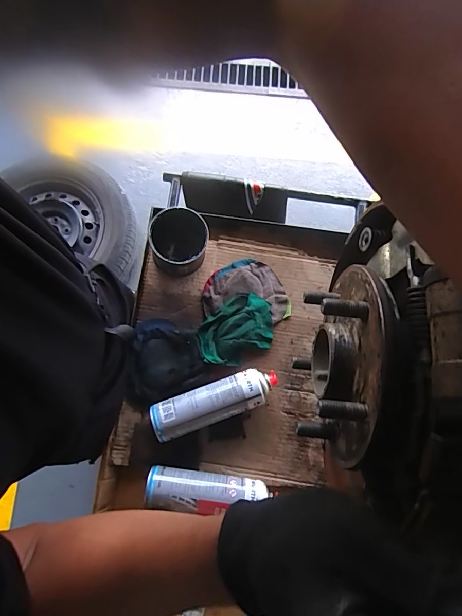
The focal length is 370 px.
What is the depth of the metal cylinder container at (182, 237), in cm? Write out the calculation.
Edges: (178, 207), (178, 276)
True span ≈ 12.8 cm
Apparent span = 276 - 207 = 69 px
Distance = focal length × true span / apparent span = 370 × 12.8 / 69 = 68.6 cm
